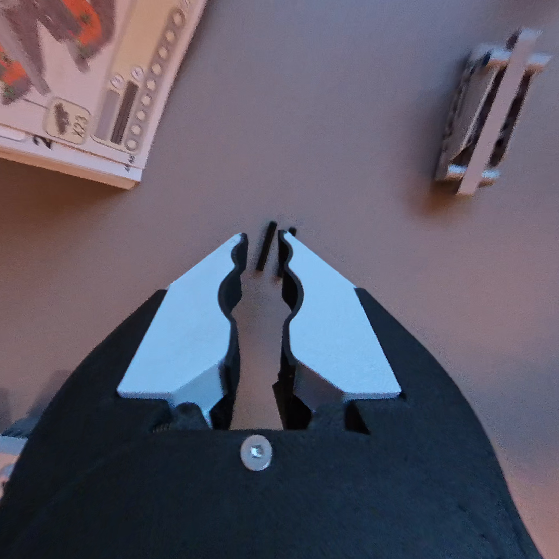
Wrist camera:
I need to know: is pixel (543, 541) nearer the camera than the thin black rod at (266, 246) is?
no
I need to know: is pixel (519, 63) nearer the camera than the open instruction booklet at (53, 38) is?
no
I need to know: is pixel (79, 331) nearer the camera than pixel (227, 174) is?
no
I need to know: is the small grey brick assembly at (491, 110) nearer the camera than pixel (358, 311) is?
no
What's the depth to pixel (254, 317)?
18.2 cm
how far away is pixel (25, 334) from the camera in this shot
18.9 cm
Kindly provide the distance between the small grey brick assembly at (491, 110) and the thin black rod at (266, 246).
12.7 cm
